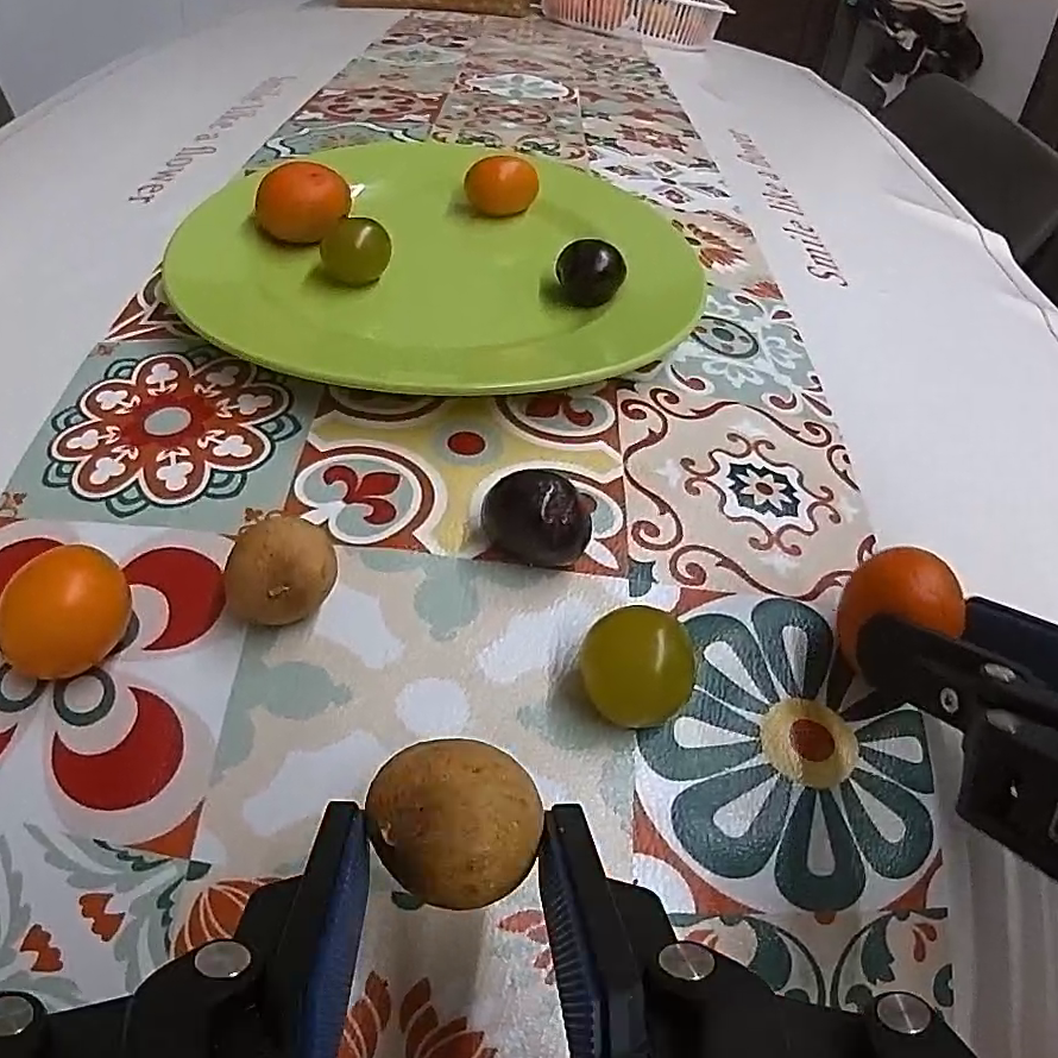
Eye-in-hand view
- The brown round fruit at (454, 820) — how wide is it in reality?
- around 2.7 cm
